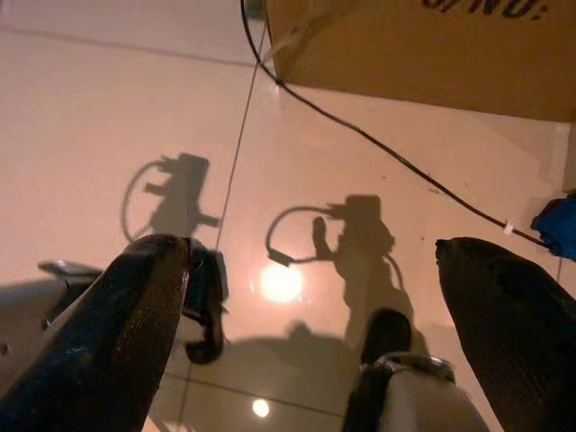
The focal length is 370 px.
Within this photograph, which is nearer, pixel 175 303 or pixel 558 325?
pixel 558 325

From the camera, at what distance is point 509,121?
622 millimetres

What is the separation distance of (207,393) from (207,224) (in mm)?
280

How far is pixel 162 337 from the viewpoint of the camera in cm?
7.9

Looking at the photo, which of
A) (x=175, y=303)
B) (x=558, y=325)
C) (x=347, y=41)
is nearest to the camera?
(x=558, y=325)

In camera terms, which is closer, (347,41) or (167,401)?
(347,41)

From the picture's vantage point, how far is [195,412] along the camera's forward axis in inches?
23.62

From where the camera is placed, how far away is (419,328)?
1.955 ft

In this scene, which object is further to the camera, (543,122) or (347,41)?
(543,122)

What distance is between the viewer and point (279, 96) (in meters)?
0.643

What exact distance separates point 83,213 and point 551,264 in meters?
0.794

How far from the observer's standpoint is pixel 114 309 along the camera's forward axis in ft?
0.208

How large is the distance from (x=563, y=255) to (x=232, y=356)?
0.551 meters

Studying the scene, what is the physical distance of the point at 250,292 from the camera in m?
0.617

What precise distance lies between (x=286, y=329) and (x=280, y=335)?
0.54 inches

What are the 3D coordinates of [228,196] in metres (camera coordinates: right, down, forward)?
(-0.107, -0.029, 0.631)

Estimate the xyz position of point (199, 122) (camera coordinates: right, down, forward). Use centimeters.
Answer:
(-16.1, -16.1, 64.8)

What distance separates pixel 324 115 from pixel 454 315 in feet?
1.881

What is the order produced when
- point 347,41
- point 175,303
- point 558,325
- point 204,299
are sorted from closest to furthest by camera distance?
point 558,325, point 175,303, point 347,41, point 204,299

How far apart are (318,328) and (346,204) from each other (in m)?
0.212

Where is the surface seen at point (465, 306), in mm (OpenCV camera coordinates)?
(42, 22, 88)

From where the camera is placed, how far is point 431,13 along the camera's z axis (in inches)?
16.14

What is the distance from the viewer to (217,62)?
653 mm
